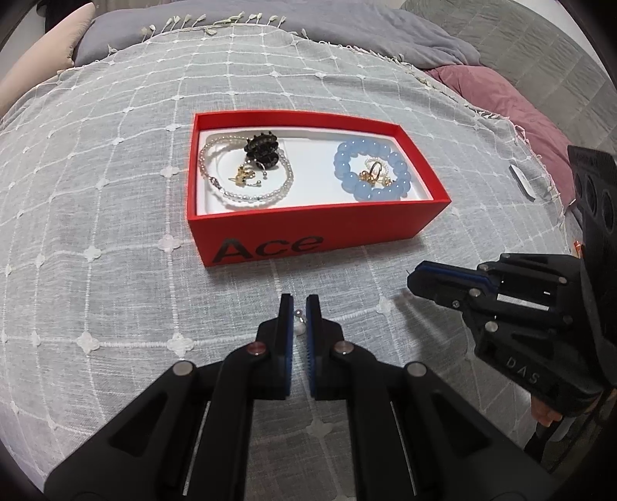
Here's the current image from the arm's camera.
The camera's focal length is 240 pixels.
Distance to the spot at pixel (x=348, y=174) exceeds distance to the spot at pixel (x=215, y=206) by how much?
(A) 1.4 centimetres
(B) 2.2 centimetres
(C) 3.4 centimetres

C

please estimate depth for the spot at pixel (x=192, y=198)
(A) 7.7 centimetres
(B) 11.0 centimetres
(C) 5.3 centimetres
(D) 3.7 centimetres

B

What's the distance from my viewpoint to the spot at pixel (x=181, y=229)?
(A) 8.1 centimetres
(B) 4.2 centimetres
(C) 15.7 centimetres

C

closest to cam between the spot at pixel (x=164, y=381) and the spot at pixel (x=180, y=334)?
(A) the spot at pixel (x=180, y=334)
(B) the spot at pixel (x=164, y=381)

B

